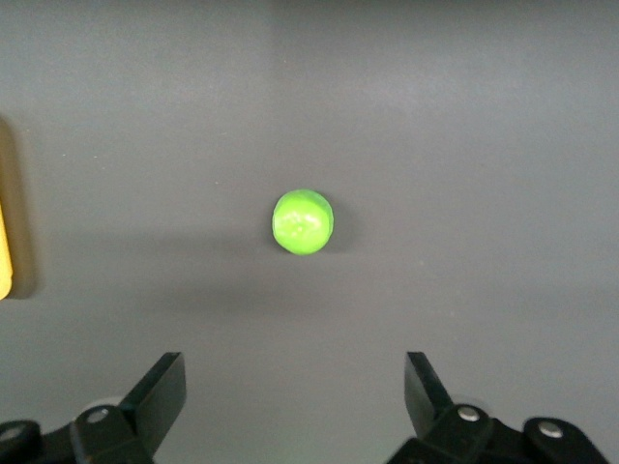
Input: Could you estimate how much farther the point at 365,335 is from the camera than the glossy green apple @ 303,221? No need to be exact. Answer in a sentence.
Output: The camera's distance to the point at 365,335 is greater than its distance to the glossy green apple @ 303,221 by 4 in.
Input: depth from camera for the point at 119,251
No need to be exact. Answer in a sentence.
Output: In this image, the depth of the point at 119,251 is roughly 20 in.
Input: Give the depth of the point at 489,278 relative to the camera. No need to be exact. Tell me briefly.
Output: The point at 489,278 is at a depth of 20 in.
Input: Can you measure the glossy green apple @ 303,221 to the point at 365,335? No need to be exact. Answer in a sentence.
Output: Going straight from the glossy green apple @ 303,221 to the point at 365,335 covers 8 in.
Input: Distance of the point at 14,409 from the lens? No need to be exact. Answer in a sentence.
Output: The image puts the point at 14,409 at a depth of 23 in.
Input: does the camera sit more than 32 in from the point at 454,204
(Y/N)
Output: N
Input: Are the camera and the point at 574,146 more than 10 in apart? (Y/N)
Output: Y
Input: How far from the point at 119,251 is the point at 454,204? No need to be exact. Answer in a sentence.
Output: As the crow flies, the point at 454,204 to the point at 119,251 is 18 in.
